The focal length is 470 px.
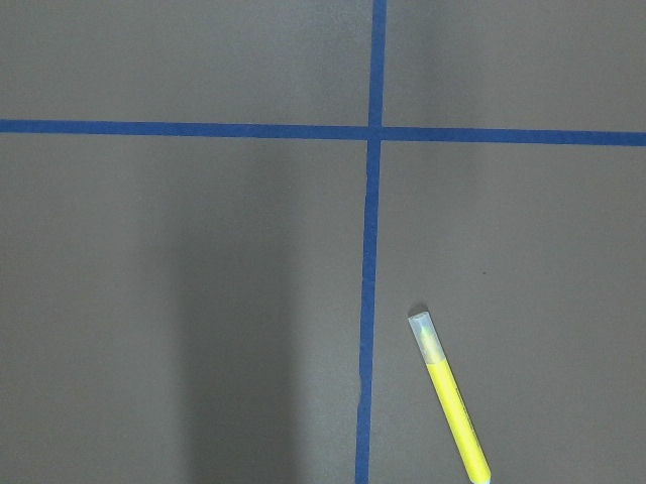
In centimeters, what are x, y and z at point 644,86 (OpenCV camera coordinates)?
(23.5, -11.3, 33.9)

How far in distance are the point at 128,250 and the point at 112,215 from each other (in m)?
0.030

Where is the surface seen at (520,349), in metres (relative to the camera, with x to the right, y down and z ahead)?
(0.147, 0.082, 0.348)

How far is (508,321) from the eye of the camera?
0.348 metres

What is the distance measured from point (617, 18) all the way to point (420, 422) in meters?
0.333

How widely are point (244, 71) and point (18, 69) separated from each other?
6.99 inches

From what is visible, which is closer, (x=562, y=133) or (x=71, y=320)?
(x=562, y=133)

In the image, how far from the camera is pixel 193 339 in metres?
0.360

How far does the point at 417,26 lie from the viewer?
345mm

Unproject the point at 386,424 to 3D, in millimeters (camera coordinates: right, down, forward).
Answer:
(48, 140, 354)

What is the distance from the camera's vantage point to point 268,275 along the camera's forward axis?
0.356 metres

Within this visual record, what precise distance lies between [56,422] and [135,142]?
0.230 metres

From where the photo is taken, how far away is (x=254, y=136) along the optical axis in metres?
0.353

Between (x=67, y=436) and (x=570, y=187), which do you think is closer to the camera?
(x=570, y=187)

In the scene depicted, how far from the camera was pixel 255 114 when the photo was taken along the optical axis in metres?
0.353

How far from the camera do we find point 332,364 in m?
0.355

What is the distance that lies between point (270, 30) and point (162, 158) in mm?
127

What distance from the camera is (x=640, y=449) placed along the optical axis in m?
0.346

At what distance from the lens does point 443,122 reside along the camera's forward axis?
0.346m

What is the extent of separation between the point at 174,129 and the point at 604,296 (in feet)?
1.135
